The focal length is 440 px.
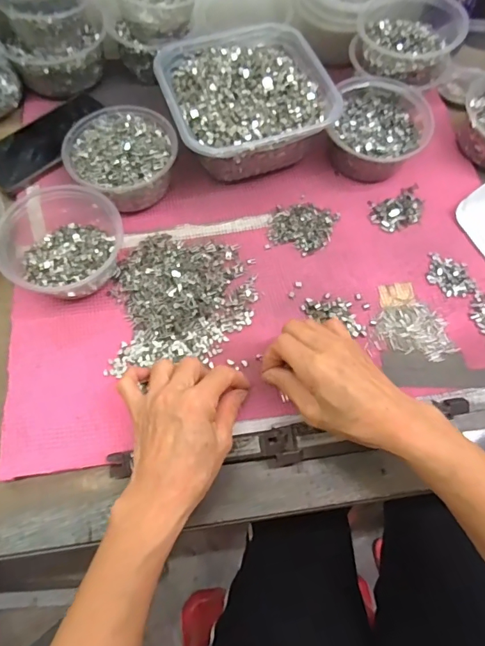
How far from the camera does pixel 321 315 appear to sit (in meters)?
0.433

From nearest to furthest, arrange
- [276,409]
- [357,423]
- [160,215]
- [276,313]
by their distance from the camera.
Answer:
[357,423], [276,409], [276,313], [160,215]

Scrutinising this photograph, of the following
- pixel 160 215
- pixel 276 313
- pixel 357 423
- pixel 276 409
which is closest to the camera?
pixel 357 423

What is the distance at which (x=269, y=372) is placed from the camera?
38.8 cm

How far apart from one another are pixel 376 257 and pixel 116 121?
312mm

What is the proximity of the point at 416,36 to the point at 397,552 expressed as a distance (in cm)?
60.3

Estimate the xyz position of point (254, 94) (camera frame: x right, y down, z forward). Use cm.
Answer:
(1.4, -25.0, 48.6)

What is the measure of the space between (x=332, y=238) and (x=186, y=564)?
82.0 cm

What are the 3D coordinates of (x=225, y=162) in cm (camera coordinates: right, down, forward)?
(-1.8, -17.0, 47.0)

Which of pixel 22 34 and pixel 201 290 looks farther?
pixel 22 34

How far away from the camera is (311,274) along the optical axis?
46.3cm

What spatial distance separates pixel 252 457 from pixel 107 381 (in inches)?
5.87

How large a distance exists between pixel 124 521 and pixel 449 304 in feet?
1.169

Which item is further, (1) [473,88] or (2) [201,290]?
(1) [473,88]

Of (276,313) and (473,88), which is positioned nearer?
(276,313)

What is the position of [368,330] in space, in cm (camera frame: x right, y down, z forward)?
(12.3, 0.8, 43.3)

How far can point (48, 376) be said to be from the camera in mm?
414

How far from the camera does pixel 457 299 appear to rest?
448 millimetres

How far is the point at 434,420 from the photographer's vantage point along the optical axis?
33.6 centimetres

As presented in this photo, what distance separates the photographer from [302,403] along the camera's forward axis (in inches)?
14.18

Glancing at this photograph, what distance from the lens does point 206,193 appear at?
508mm

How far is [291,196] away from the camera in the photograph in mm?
504

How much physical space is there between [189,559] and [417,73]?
981 mm
